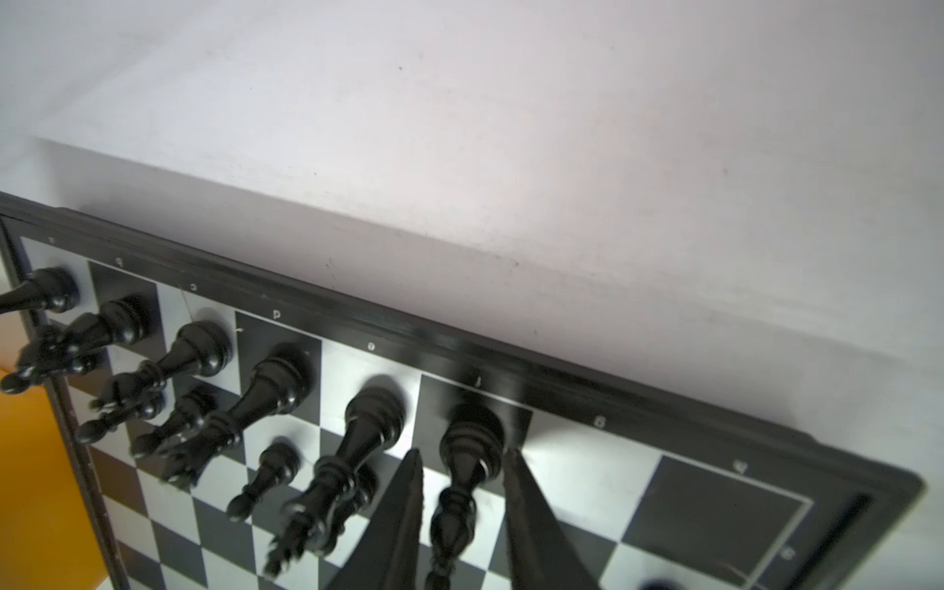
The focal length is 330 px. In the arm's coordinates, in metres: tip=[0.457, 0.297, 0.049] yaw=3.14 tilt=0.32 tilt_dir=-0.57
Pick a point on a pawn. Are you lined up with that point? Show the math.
Pawn: at (194, 404)
Spot straight below the gripper: (455, 467)
Error right in the image ≈ -0.110 m
Error up in the image ≈ -0.006 m (measured parallel to the ground, though from here the point appears above the landing spot)
Image right, in the arm's axes = (cos(yaw), sin(yaw)) = (cos(3.14), sin(3.14)) = (-1.000, 0.002)
Image up, in the arm's axes = (-sin(yaw), cos(yaw)) = (-0.002, -1.000)
Move = error right · image right + error up · image up = -0.110 · (-1.000, 0.002) + (-0.006) · (-0.002, -1.000) = (0.110, 0.006) m
Target = tip + move = (0.457, 0.297) + (0.110, 0.006) = (0.567, 0.303) m
Distance to move = √(0.110² + 0.006²) = 0.110 m
Lined up (within 0.02 m)? 0.110 ≥ 0.02, so no
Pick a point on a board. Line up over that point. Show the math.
Board: at (693, 494)
Spot straight below the gripper: (455, 467)
Error right in the image ≈ 0.065 m
Error up in the image ≈ -0.005 m
Image right, in the arm's axes = (cos(yaw), sin(yaw)) = (cos(3.14), sin(3.14)) = (-1.000, 0.002)
Image up, in the arm's axes = (-sin(yaw), cos(yaw)) = (-0.002, -1.000)
Move = error right · image right + error up · image up = 0.065 · (-1.000, 0.002) + (-0.005) · (-0.002, -1.000) = (-0.065, 0.005) m
Target = tip + move = (0.457, 0.297) + (-0.065, 0.005) = (0.392, 0.302) m
Distance to move = √((-0.065)² + 0.005²) = 0.065 m
Lined up already (within 0.02 m)? 0.065 ≥ 0.02, so no
